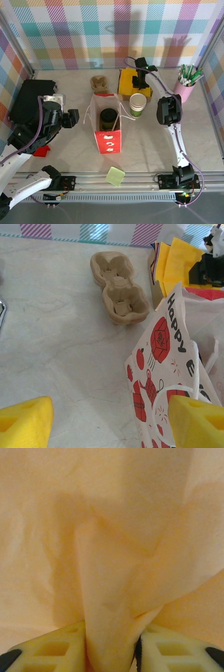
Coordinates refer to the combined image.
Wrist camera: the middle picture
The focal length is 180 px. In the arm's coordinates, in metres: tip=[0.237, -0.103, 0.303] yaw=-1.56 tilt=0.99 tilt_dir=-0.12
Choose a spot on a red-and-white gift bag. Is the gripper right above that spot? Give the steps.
Red-and-white gift bag: pixel (162, 340)
Going straight down, the gripper lands at: (78, 432)
Offset right in the picture ≈ 0.088 m
Offset up in the picture ≈ 0.096 m
Picture right, in the arm's axes = (cos(yaw), sin(yaw)) = (cos(-1.56), sin(-1.56)) = (0.011, -1.000)
Picture up, in the arm's axes = (-sin(yaw), cos(yaw)) = (1.000, 0.011)
Move = offset right * picture right + offset up * picture up = 0.088 * (0.011, -1.000) + 0.096 * (1.000, 0.011) = (0.097, -0.087) m
Goal = tip + move = (0.237, -0.103) + (0.097, -0.087) = (0.334, -0.190) m
Length of the move = sqrt(0.097^2 + (-0.087)^2) = 0.130 m
Lined up (within 0.02 m)? 0.130 >= 0.02, so no
